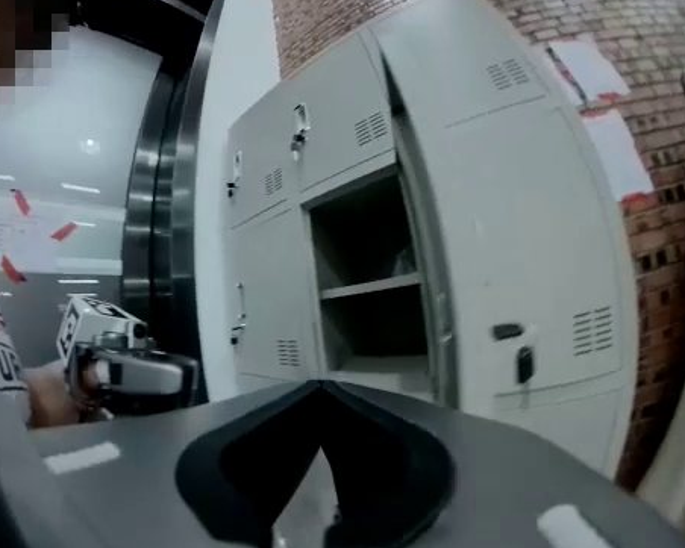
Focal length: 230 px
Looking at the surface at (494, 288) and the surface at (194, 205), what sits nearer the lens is the surface at (494, 288).
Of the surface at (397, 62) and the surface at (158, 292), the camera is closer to the surface at (397, 62).
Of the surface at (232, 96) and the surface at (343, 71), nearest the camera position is the surface at (343, 71).
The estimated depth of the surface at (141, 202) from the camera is 62.1 centimeters.
